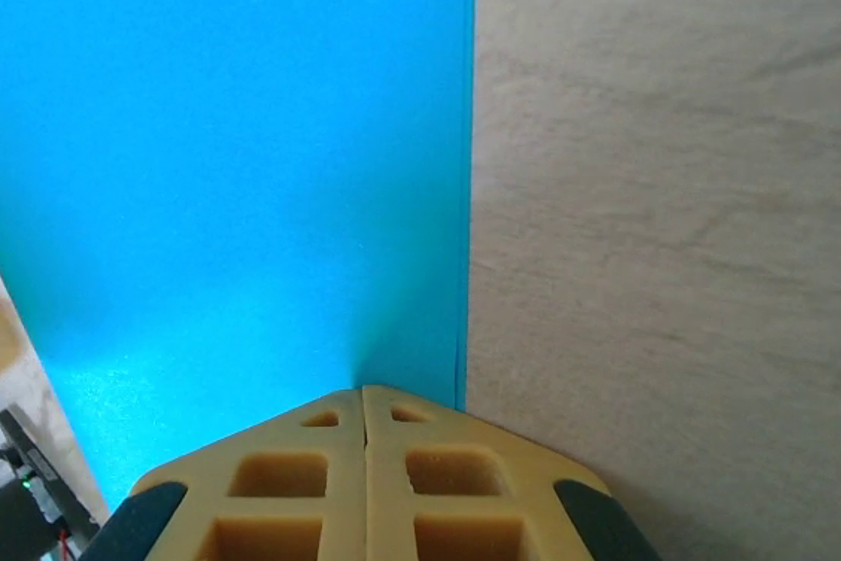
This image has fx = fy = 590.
**Question:** Left of the end effector or right of it, where's the paper seen at (194, 115)? Answer in JSON.
**Answer:** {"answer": "left"}

**Question:** Does the robot need to move its hand up or down, as its camera sees things, to point at the paper seen at (194, 115)? Answer in JSON.
**Answer:** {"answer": "up"}

**Question:** Tell me the distance from the viewpoint to the paper seen at (194, 115). [cm] Roughly is fine. Answer in JSON.
**Answer:** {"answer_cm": 8}

